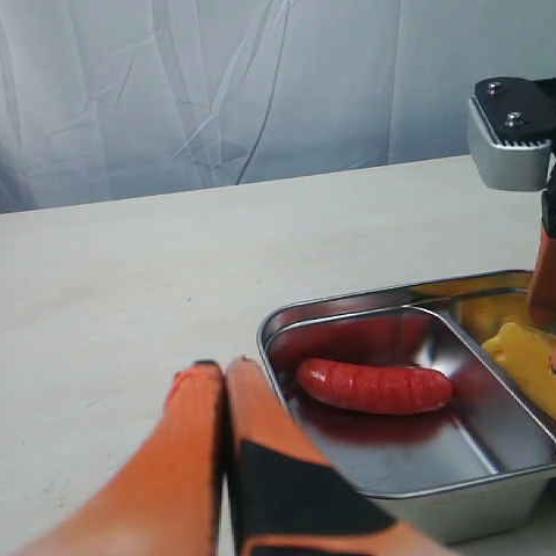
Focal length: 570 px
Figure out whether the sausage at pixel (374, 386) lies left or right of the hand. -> The sausage at pixel (374, 386)? right.
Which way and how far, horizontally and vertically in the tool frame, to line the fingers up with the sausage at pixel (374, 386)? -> It's 9.5 cm right and 12.8 cm down.
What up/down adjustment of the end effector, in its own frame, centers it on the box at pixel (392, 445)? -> The gripper should go 15.6 cm down.
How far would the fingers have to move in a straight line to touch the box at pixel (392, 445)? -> About 25.9 cm from the box at pixel (392, 445).
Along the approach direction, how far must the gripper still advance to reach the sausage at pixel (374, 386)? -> 19.8 cm.
